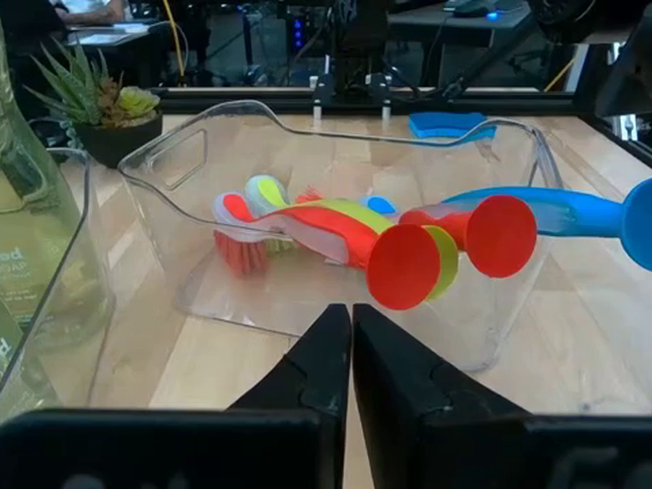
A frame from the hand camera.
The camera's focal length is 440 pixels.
Operator: The surface at (235, 292) closer than 13 centimeters to the lens?
Robot: No.
Operator: Give the 3D distance separating the surface at (367, 345) and the surface at (86, 258). (Unit: cm)
Robot: 21.3 centimeters.
Operator: the depth at the surface at (265, 341)? (Unit: cm)
Robot: 28.3 centimeters.
Operator: The surface at (165, 435) nearer to the lens than the surface at (367, 345)?
Robot: Yes.
Operator: Of the two, the surface at (538, 395) and the surface at (25, 389), which is closest to the camera?
Robot: The surface at (25, 389).
Operator: If you stretched a string from the surface at (538, 395) straight to the surface at (265, 341), how long would it be? (Unit: cm)
Robot: 16.4 centimeters.
